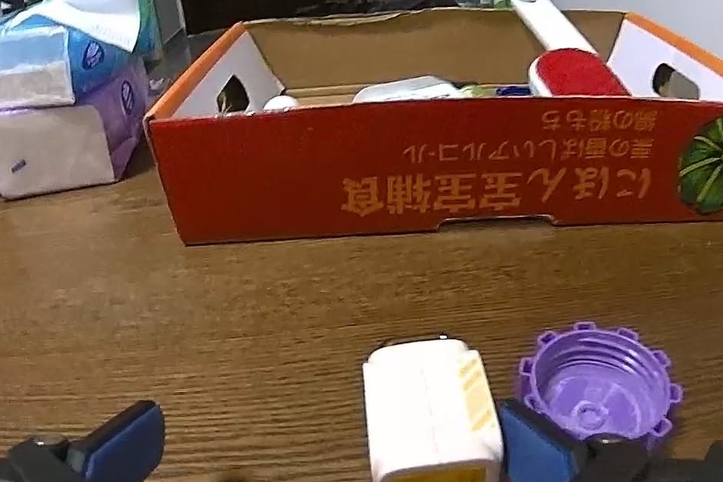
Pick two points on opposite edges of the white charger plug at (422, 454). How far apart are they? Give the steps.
Actual size ≈ 3.2 cm
Opposite edges: (371, 459), (502, 447)
Apparent size = √((502 - 371)² + (459 - 447)²) = 132 px
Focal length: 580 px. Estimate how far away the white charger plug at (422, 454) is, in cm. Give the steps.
Distance = focal length · actual size / apparent size = 580 · 3.2 / 132 = 14.1 cm
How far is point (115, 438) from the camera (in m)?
0.11
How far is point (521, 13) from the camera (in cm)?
39.1
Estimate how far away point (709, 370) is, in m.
0.18
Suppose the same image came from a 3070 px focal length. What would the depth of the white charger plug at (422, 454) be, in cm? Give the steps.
Distance = focal length · actual size / apparent size = 3070 · 3.2 / 132 = 74.4 cm
